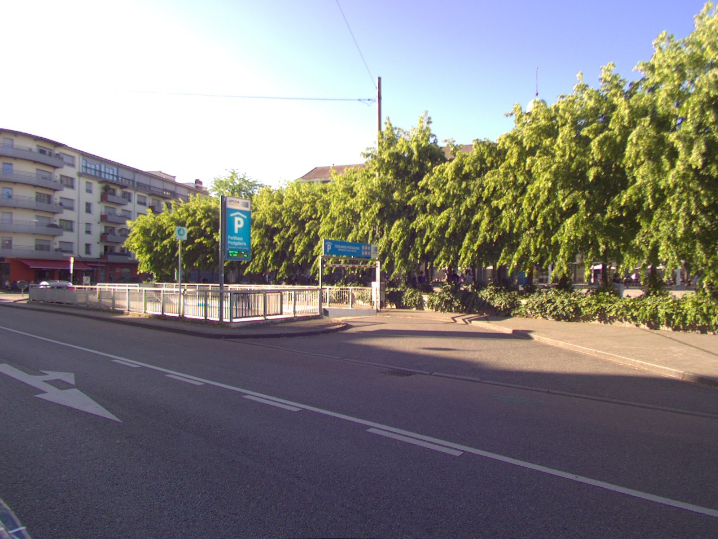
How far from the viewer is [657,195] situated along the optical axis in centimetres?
1160

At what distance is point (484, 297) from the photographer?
17080mm

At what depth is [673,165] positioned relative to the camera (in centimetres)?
1132

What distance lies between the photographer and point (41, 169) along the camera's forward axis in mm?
53210

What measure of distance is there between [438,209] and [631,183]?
7092 millimetres

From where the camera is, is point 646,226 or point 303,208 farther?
point 303,208

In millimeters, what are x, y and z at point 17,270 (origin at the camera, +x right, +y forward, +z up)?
(-40349, 50889, -140)

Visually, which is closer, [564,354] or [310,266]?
[564,354]

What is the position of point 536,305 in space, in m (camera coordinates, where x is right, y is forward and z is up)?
(5.90, 15.24, -1.17)

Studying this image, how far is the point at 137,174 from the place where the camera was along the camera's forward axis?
69285mm

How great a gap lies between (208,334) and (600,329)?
35.2ft

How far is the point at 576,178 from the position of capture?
14.3 meters

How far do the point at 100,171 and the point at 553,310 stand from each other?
217ft

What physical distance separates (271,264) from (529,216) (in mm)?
17873

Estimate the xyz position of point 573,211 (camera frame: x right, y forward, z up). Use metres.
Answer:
(6.70, 14.41, 1.78)

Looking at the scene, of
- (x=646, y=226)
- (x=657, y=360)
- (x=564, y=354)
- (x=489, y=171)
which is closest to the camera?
(x=657, y=360)

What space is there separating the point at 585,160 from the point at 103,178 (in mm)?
66793

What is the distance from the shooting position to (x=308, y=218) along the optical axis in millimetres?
26565

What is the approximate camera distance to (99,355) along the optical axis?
27.6 feet

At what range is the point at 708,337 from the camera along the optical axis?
11.2 meters

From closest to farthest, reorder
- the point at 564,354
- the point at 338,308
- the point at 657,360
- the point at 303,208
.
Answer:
the point at 657,360 → the point at 564,354 → the point at 338,308 → the point at 303,208

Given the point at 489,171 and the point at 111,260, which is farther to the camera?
the point at 111,260

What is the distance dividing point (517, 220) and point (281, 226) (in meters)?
15.8
